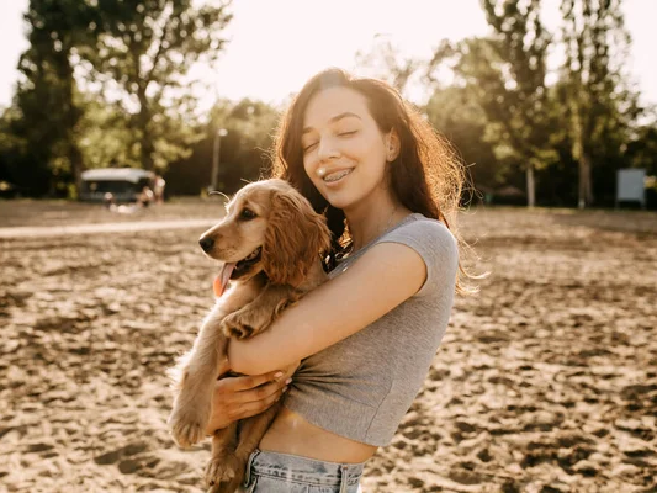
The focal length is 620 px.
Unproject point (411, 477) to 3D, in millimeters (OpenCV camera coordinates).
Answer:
(567, 1589, 4266)

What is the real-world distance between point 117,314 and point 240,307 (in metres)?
6.43

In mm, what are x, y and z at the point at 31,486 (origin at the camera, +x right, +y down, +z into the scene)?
(-1916, 1546, 3941)

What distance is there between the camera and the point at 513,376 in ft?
20.5

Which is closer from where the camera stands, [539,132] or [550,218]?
[550,218]

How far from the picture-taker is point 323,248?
2782mm

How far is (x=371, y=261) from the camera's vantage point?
209 cm

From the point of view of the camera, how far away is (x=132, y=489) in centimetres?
398

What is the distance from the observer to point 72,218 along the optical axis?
1074 inches

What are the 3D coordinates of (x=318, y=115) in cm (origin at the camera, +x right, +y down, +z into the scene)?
(-4, -56, 262)

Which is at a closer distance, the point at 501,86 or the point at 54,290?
the point at 54,290

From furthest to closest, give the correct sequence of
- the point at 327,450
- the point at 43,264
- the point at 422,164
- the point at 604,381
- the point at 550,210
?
the point at 550,210
the point at 43,264
the point at 604,381
the point at 422,164
the point at 327,450

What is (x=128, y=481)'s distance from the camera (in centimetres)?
409

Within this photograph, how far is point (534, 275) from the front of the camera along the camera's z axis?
42.3ft

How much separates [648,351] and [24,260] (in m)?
11.8

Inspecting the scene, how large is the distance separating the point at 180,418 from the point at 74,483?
2.10 m

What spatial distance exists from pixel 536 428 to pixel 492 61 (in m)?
49.7

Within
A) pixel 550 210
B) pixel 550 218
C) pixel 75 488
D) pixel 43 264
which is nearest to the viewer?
pixel 75 488

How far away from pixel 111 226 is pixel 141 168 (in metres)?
28.6

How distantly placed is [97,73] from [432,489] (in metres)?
48.4

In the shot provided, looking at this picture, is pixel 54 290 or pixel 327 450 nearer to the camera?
pixel 327 450

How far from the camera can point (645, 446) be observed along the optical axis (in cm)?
465

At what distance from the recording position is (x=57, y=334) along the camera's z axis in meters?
7.37
